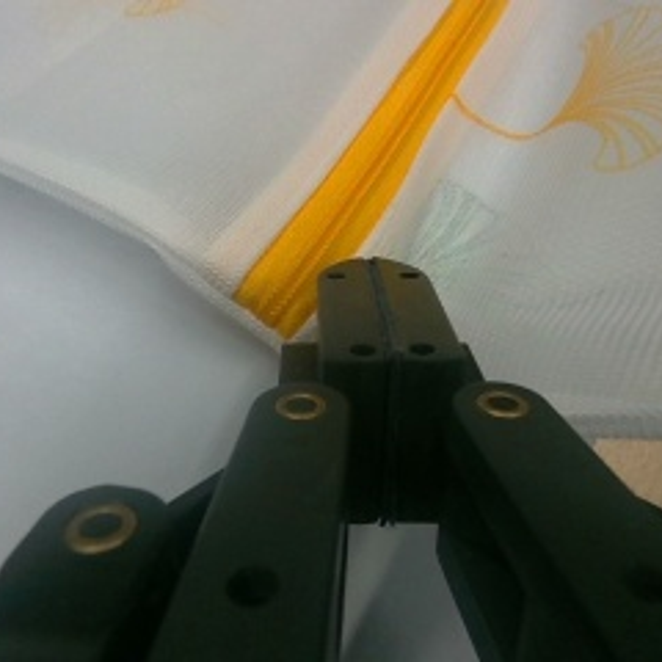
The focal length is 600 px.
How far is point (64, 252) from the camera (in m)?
0.122
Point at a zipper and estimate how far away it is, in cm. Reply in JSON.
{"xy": [370, 172], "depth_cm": 12.7}
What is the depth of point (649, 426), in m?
0.095
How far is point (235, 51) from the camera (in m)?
0.145
